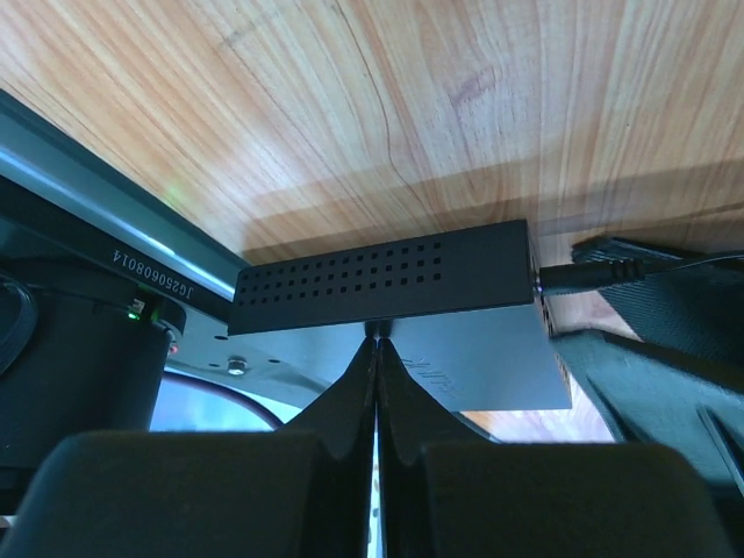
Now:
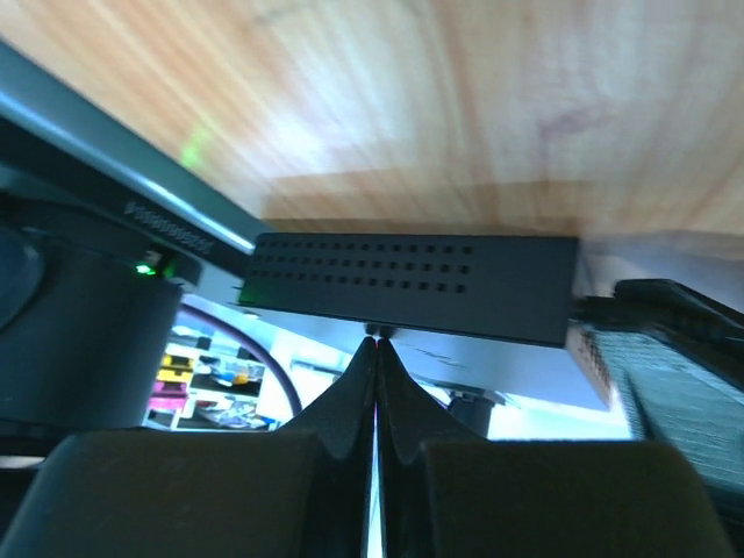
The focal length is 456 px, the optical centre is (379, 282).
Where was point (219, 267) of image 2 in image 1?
[201, 312]
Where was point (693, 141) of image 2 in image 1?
[563, 88]
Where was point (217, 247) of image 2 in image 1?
[198, 291]
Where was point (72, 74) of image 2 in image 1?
[71, 121]
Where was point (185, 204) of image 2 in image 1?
[166, 248]
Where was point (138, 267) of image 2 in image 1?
[126, 312]
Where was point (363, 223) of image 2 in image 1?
[329, 237]
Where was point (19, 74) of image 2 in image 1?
[21, 136]
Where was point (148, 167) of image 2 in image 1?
[132, 215]
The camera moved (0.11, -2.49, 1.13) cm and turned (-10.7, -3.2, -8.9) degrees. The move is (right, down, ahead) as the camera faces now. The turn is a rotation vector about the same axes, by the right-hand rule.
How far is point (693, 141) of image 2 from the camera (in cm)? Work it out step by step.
In image 1: (563, 88)
Lens distortion: small
Without the rotation = (563, 88) rotated by (10.7, 3.2, 8.9) degrees = (653, 9)
Parallax in y = 9 - 141 = -132 px
Pixels from centre = 9 - 282 = -273 px
Depth = (focal length × move down - pixels from centre × move ahead) / parallax = (456 × (-2.49) - (-273) × 1.13) / (-132) = (-1135.44 - (-308.49)) / (-132) = -826.95 / (-132) = 6.3 cm
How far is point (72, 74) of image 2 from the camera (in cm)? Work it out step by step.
In image 1: (71, 121)
Lens distortion: small
Without the rotation = (71, 121) rotated by (10.7, 3.2, 8.9) degrees = (116, -23)
Parallax in y = -23 - 74 = -97 px
Pixels from centre = -23 - 282 = -305 px
Depth = (focal length × move down - pixels from centre × move ahead) / parallax = (456 × (-2.49) - (-305) × 1.13) / (-97) = (-1135.44 - (-344.65)) / (-97) = -790.79 / (-97) = 8.2 cm
